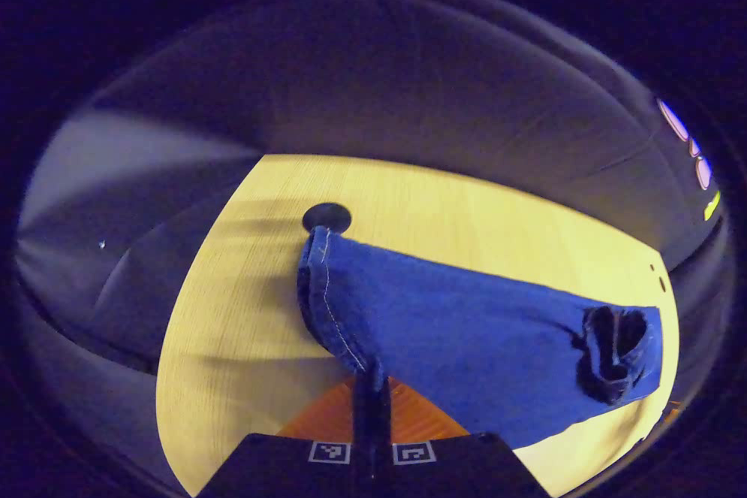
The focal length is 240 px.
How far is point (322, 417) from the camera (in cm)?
9.1
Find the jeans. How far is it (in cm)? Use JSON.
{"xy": [462, 335], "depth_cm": 21.2}
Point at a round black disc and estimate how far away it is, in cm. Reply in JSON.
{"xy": [326, 216], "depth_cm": 26.9}
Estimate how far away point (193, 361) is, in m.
0.182
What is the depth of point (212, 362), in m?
0.185
